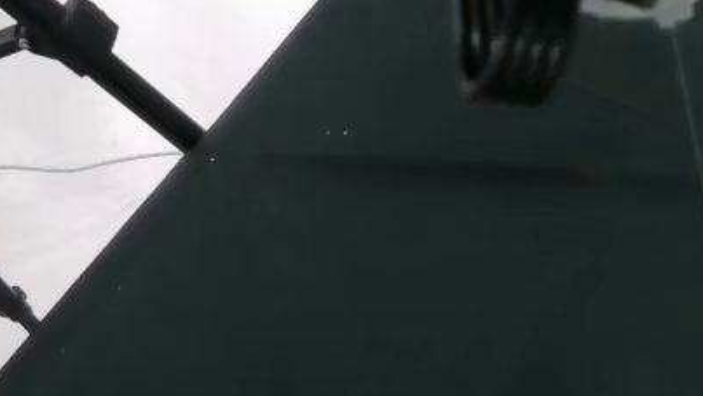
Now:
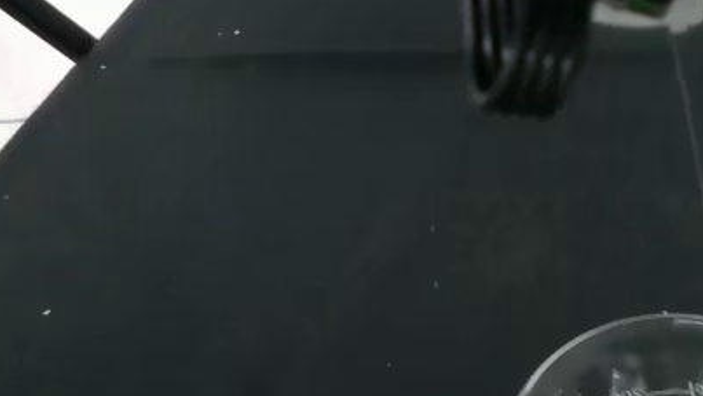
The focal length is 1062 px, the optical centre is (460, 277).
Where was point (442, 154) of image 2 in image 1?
[559, 273]
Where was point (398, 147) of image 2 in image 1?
[514, 263]
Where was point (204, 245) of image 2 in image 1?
[322, 351]
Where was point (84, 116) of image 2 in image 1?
[196, 209]
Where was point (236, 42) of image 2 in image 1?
[346, 144]
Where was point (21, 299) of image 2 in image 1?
[139, 395]
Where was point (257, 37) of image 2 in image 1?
[366, 140]
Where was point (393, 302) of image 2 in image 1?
out of view
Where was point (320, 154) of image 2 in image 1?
[435, 264]
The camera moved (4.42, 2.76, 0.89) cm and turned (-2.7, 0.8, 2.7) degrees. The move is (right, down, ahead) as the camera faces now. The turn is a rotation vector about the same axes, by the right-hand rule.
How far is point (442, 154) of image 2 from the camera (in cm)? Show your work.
In image 1: (559, 273)
Lens distortion: small
Corrected for the turn = (559, 273) rotated by (2.7, -0.8, -2.7) degrees = (543, 219)
Parallax in x = 543 - 442 = 101 px
Pixels from centre = 543 - 460 = 83 px
Depth = (focal length · move right - pixels from centre · move ahead) / parallax = (1062 · 4.42 - 83 · 0.89) / 101 = (4694.04 - 73.87) / 101 = 4620.17 / 101 = 45.7 cm
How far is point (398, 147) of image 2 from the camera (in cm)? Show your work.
In image 1: (514, 263)
Lens distortion: small
Corrected for the turn = (514, 263) rotated by (2.7, -0.8, -2.7) degrees = (497, 211)
Parallax in x = 497 - 398 = 99 px
Pixels from centre = 497 - 460 = 37 px
Depth = (focal length · move right - pixels from centre · move ahead) / parallax = (1062 · 4.42 - 37 · 0.89) / 99 = (4694.04 - 32.93) / 99 = 4661.11 / 99 = 47.1 cm
